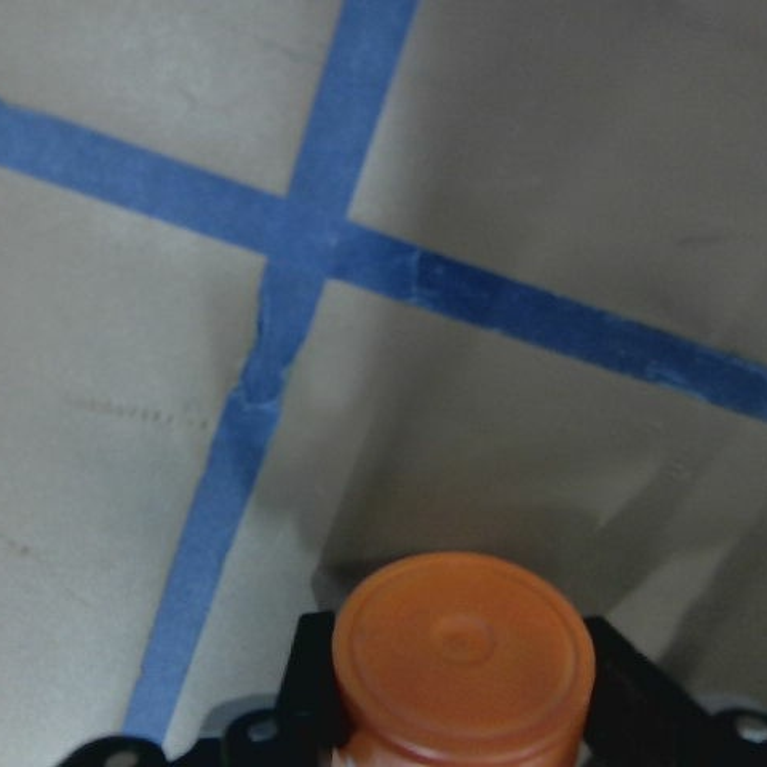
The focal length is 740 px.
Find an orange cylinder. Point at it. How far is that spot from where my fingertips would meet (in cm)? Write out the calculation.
Where the fingertips would meet: pixel (453, 652), depth ≈ 16.0 cm
Orange cylinder: pixel (464, 659), depth ≈ 12.6 cm
Ahead = object depth - fingertip depth = 12.6 - 16.0 = -3.4 cm
Right of the fingertips ≈ -0.1 cm
Down from the fingertips ≈ -1.1 cm
Straight-line distance = √(ahead² + right² + down²) = √((-3.4)² + (-0.1)² + (-1.1)²) = 3.6 cm
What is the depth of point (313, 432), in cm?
13.8
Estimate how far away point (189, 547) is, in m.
0.15
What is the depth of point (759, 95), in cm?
11.4
